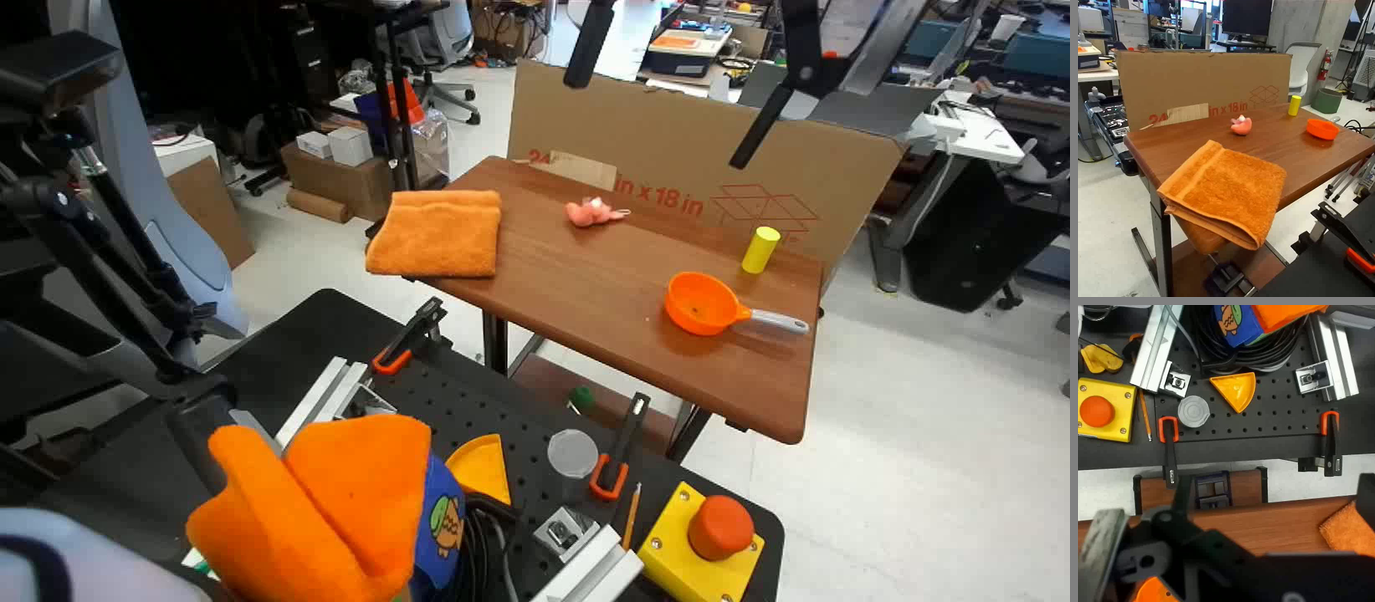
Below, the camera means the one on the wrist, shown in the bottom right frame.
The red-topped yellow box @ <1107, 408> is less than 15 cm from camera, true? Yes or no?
no
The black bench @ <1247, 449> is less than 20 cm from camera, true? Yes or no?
no
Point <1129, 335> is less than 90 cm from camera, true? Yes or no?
yes
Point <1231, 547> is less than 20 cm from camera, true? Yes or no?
yes
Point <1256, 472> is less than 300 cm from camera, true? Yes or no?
yes
